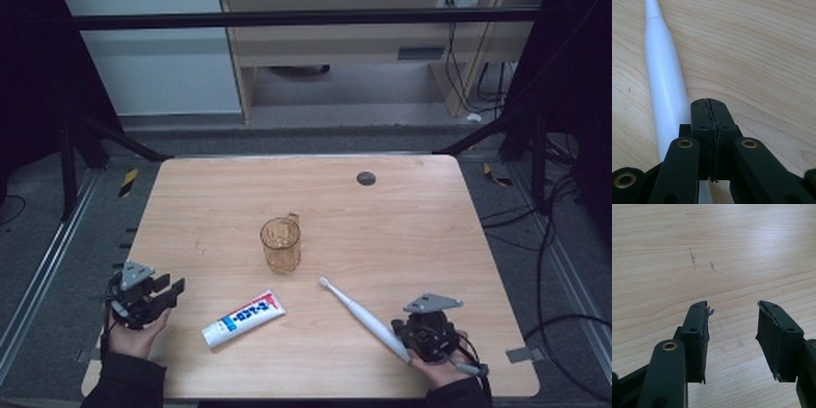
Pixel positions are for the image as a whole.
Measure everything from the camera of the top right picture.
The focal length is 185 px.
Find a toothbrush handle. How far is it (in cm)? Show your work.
Pixel: (666, 85)
Edges: (649, 80), (682, 76)
Apparent span = √((682 − 649)² + (80 − 76)²) = 33 px
Physical span ≈ 2.4 cm
Depth = focal length × physical span ÷ apparent span = 185 × 2.4 ÷ 33 = 13.5 cm
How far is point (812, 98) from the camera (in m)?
0.133
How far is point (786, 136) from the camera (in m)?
0.125
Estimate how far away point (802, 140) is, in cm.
12.3
